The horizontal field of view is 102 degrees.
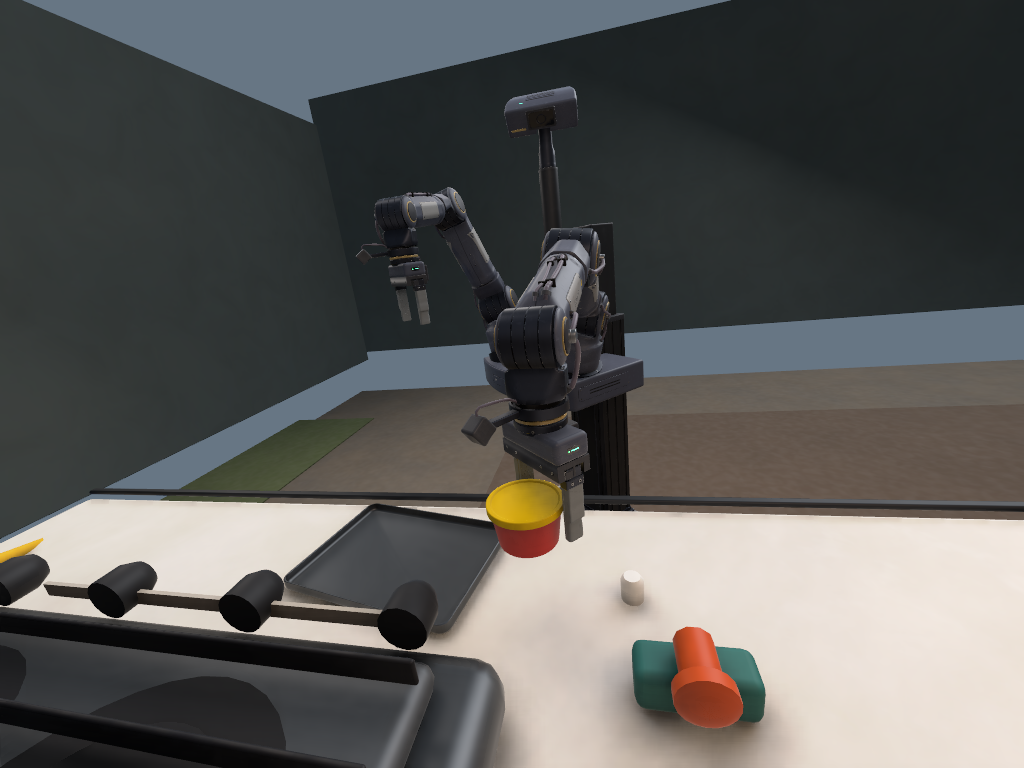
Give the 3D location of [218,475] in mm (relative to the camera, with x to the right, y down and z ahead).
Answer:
(-1970, 614, 2772)

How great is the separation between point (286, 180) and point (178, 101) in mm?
1178

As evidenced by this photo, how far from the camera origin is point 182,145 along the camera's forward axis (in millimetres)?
3437

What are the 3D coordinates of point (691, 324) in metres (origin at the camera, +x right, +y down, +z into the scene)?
(2.373, -0.787, 5.460)

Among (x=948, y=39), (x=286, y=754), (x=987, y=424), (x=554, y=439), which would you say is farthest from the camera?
(x=948, y=39)

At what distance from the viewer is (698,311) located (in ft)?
17.695

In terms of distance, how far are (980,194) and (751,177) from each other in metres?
2.318

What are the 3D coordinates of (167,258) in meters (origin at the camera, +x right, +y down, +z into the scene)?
(-2.733, -0.996, 3.276)

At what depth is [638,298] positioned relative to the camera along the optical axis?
216.27 inches

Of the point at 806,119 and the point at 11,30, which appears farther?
the point at 806,119

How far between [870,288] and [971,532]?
586.4cm

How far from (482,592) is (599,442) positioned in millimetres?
898

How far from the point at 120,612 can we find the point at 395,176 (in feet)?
20.069

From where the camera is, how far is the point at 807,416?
8.576ft

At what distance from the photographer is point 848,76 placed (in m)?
4.376

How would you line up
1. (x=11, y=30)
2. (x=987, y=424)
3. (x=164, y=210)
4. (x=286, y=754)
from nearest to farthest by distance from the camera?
(x=286, y=754), (x=987, y=424), (x=11, y=30), (x=164, y=210)

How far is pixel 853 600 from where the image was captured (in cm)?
47.4

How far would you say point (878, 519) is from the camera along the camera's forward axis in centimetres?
59.5

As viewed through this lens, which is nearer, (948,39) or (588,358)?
(588,358)

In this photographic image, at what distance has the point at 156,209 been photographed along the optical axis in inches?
126.46

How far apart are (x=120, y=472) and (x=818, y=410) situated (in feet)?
15.611

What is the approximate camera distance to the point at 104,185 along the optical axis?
9.454 feet
